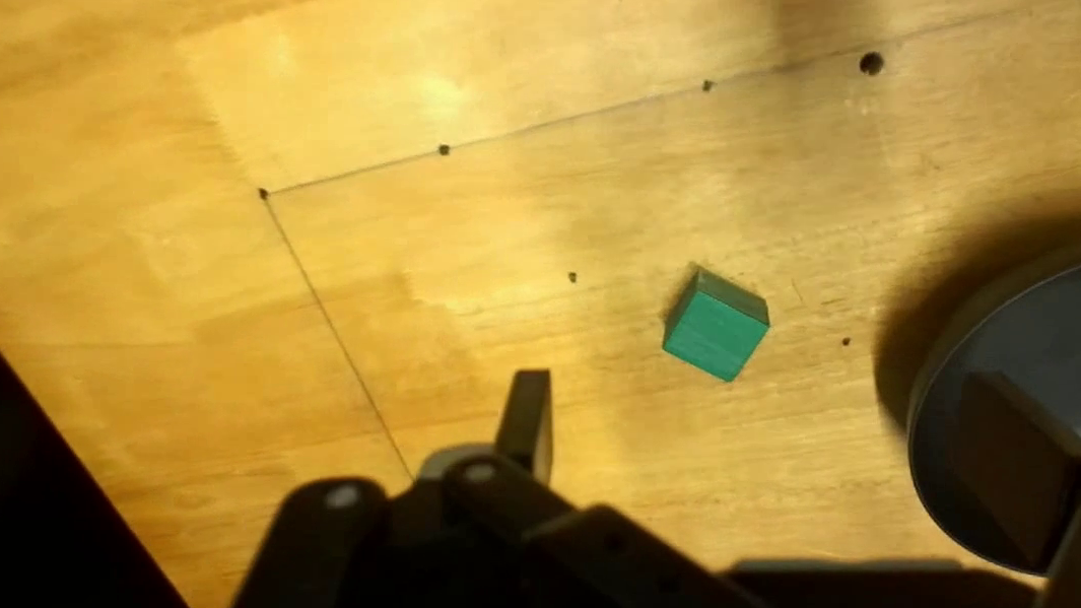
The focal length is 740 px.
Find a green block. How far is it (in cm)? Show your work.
Position in the image: (717, 322)
Endpoints: (675, 305), (755, 345)
Apparent size = √((755 − 675)² + (345 − 305)²) = 89 px
Physical size ≈ 4.7 cm
Distance from the camera = focal length × physical size ÷ apparent size = 740 × 4.7 ÷ 89 = 39.1 cm
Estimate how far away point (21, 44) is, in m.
0.392
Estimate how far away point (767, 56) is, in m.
0.356
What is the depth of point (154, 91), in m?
0.395
